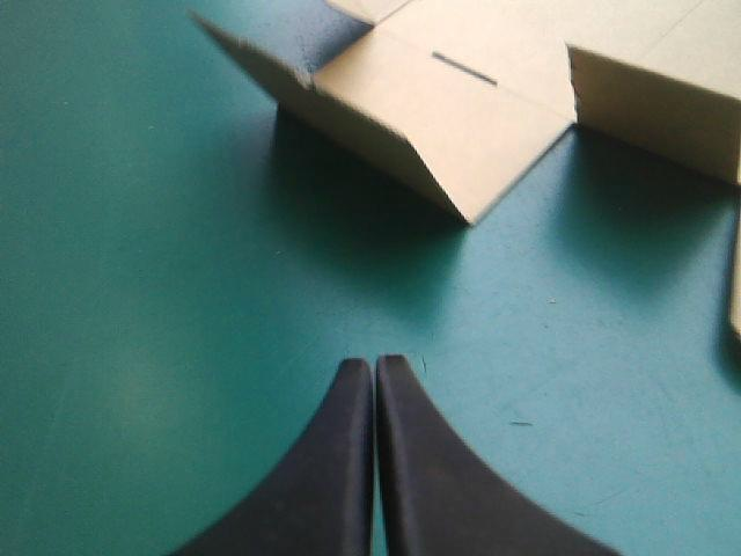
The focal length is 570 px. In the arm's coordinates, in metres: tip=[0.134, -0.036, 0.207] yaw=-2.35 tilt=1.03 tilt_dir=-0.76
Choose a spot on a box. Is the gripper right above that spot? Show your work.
Box: pixel (463, 104)
Going straight down, the gripper lands at: (387, 546)
Gap right in the image ≈ 0.063 m
Gap up in the image ≈ 0.268 m
Image right, in the arm's axes = (cos(yaw), sin(yaw)) = (cos(-2.35), sin(-2.35)) = (-0.703, -0.711)
Image up, in the arm's axes = (-sin(yaw), cos(yaw)) = (0.711, -0.703)
Move = gap right × image right + gap up × image up = 0.063 × (-0.703, -0.711) + 0.268 × (0.711, -0.703) = (0.146, -0.233) m
Goal = tip + move = (0.134, -0.036) + (0.146, -0.233) = (0.280, -0.269) m
Distance to move = √(0.146² + (-0.233)²) = 0.275 m
Lined up (within 0.02 m)? 0.275 ≥ 0.02, so no
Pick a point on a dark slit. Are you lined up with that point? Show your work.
Dark slit: pixel (463, 66)
Going straight down, the gripper lands at: (387, 546)
Gap right in the image ≈ 0.068 m
Gap up in the image ≈ 0.309 m
Image right, in the arm's axes = (cos(yaw), sin(yaw)) = (cos(-2.35), sin(-2.35)) = (-0.703, -0.711)
Image up, in the arm's axes = (-sin(yaw), cos(yaw)) = (0.711, -0.703)
Move = gap right × image right + gap up × image up = 0.068 × (-0.703, -0.711) + 0.309 × (0.711, -0.703) = (0.172, -0.266) m
Goal = tip + move = (0.134, -0.036) + (0.172, -0.266) = (0.306, -0.302) m
Distance to move = √(0.172² + (-0.266)²) = 0.317 m
Lined up (within 0.02 m)? 0.317 ≥ 0.02, so no
